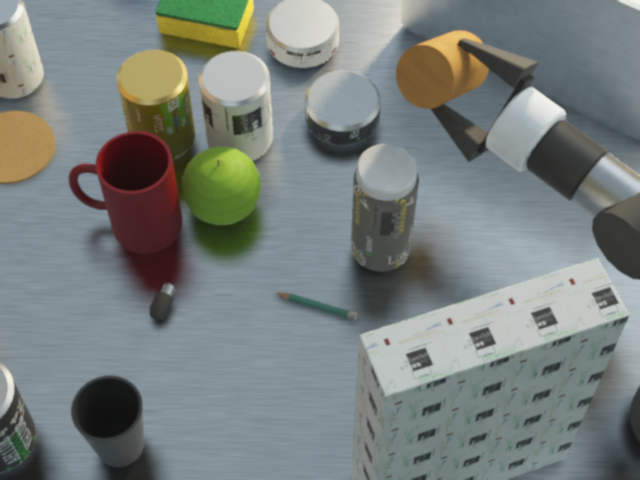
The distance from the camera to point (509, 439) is 1.08 m.
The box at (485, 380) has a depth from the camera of 0.94 m.
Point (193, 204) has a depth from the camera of 1.28 m.
